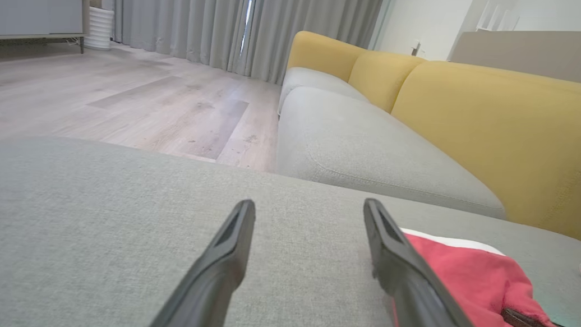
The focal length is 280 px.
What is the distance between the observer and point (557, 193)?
0.603m

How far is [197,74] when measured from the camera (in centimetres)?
281.8

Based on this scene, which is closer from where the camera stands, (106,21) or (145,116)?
(145,116)

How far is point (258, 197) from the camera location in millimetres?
324

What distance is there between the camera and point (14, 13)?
170.3 cm

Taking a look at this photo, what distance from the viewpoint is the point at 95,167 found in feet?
1.042

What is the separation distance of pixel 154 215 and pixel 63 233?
0.215ft

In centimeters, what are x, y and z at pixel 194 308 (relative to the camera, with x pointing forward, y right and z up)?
(6.3, -2.2, -3.4)

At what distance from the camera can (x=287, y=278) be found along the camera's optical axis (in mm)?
215

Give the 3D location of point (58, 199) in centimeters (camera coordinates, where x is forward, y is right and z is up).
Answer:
(24.9, -20.7, -3.2)

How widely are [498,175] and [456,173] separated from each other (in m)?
0.156

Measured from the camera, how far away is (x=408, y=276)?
0.225 ft

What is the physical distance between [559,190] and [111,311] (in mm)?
874

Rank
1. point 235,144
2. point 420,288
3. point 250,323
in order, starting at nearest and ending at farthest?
1. point 420,288
2. point 250,323
3. point 235,144

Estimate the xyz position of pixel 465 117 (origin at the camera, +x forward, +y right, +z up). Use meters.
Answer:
(0.976, 0.640, 0.170)

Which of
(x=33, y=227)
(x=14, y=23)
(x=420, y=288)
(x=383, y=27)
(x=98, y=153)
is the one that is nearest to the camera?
(x=420, y=288)

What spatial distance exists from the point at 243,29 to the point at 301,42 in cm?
103.7

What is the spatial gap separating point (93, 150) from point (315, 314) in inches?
13.63

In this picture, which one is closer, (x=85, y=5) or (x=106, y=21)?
(x=85, y=5)

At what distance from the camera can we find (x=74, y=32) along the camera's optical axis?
2256 mm

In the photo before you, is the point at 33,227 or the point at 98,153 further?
the point at 98,153

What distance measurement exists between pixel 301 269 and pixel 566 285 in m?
0.342

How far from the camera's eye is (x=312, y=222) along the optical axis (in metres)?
0.295
